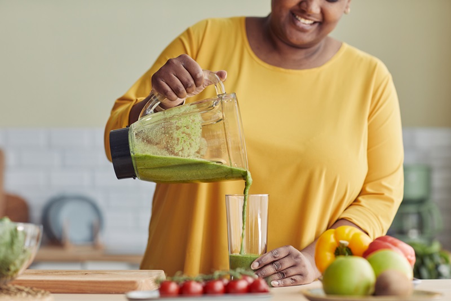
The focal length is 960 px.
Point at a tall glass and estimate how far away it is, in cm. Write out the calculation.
Position in the image: (247, 230)
Edge pixels: (243, 267), (248, 194)
Span in the image = √((248 - 243)² + (267 - 194)²) = 73 px
Physical span ≈ 12.2 cm
Distance from the camera = focal length × physical span / span in the image = 960 × 12.2 / 73 = 160.4 cm
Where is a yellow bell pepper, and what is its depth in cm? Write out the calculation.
Position in the image: (339, 245)
Edge pixels: (314, 256), (366, 234)
Span in the image = √((366 - 314)² + (256 - 234)²) = 56 px
Physical span ≈ 9.2 cm
Distance from the camera = focal length × physical span / span in the image = 960 × 9.2 / 56 = 157.7 cm
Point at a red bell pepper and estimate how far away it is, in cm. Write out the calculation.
Position in the image: (392, 246)
Edge pixels: (370, 243), (414, 252)
Span in the image = √((414 - 370)² + (252 - 243)²) = 45 px
Physical span ≈ 7.2 cm
Distance from the camera = focal length × physical span / span in the image = 960 × 7.2 / 45 = 153.6 cm
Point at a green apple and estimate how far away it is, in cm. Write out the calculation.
Position in the image: (349, 276)
Edge pixels: (322, 278), (375, 276)
Span in the image = √((375 - 322)² + (278 - 276)²) = 53 px
Physical span ≈ 7.4 cm
Distance from the camera = focal length × physical span / span in the image = 960 × 7.4 / 53 = 134.0 cm
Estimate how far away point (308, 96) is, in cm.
193.1
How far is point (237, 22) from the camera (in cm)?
199.1
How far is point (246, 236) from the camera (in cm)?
159.1
